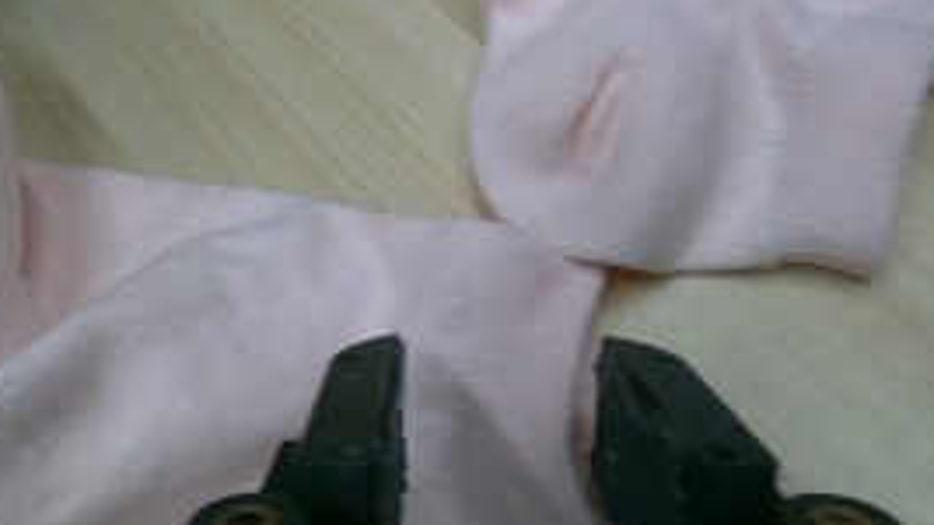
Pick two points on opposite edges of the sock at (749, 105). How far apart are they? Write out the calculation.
Physical size: about 7.0 cm
Endpoints: (473, 105), (921, 105)
Apparent size = 921 - 473 = 448 px
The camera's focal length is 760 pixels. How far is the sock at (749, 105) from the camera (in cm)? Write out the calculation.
Distance from the camera = focal length * physical size / apparent size = 760 * 7.0 / 448 = 11.9 cm
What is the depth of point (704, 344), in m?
0.122
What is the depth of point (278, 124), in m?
0.149
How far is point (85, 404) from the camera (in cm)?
9.9
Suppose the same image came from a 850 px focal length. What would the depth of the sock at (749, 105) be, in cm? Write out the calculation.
Distance from the camera = focal length * physical size / apparent size = 850 * 7.0 / 448 = 13.3 cm
